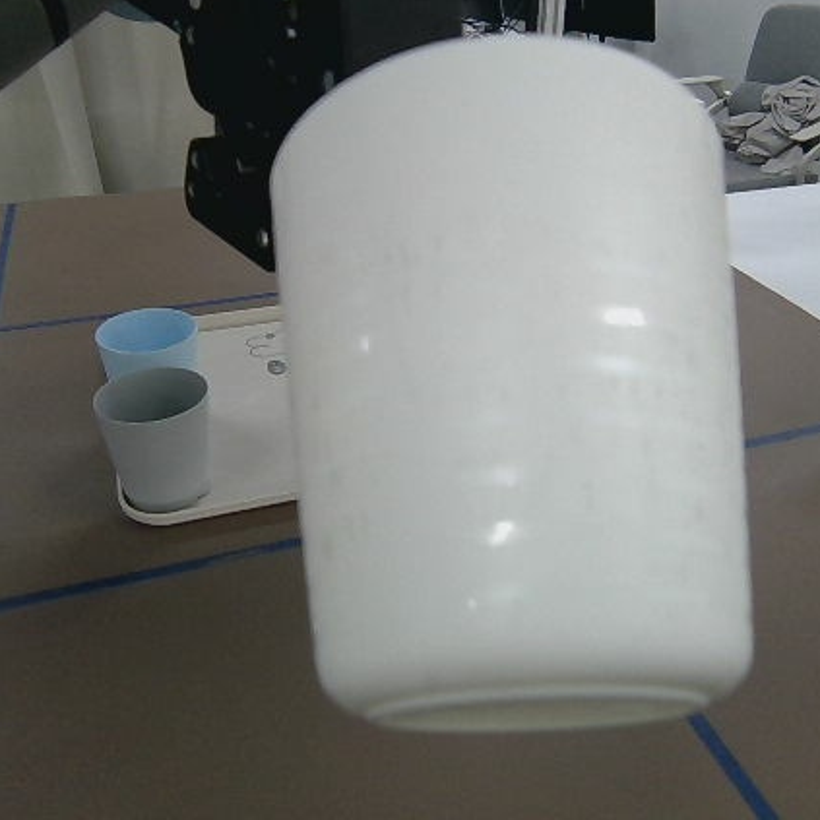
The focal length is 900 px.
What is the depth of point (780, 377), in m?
0.814
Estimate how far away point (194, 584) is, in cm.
57.6
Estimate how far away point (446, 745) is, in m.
0.472
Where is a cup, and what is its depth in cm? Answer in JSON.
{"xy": [152, 411], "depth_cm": 65.2}
